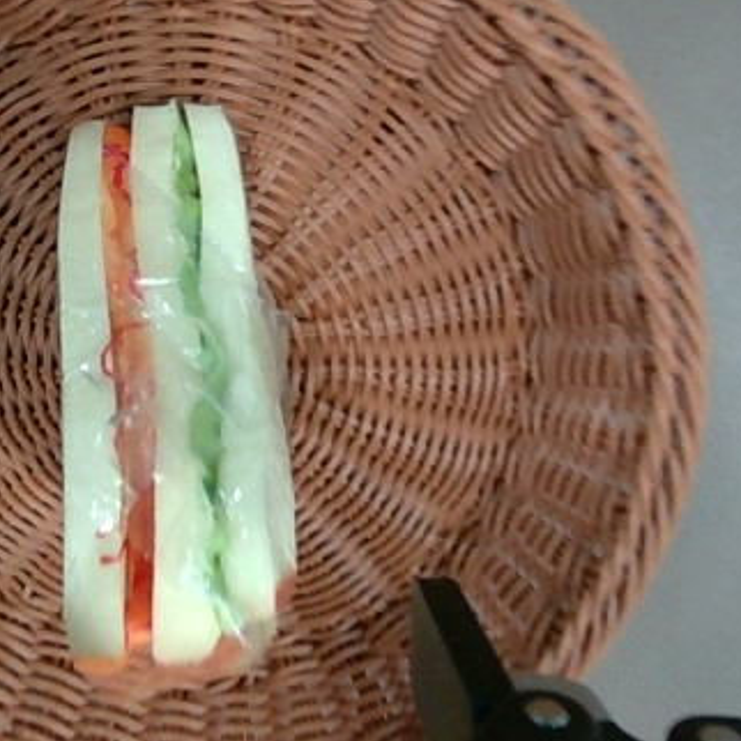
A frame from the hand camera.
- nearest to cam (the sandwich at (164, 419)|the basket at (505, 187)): the sandwich
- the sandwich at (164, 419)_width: 5.7 centimeters
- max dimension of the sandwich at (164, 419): 15.8 centimeters
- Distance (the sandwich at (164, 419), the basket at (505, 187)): 12.9 centimeters
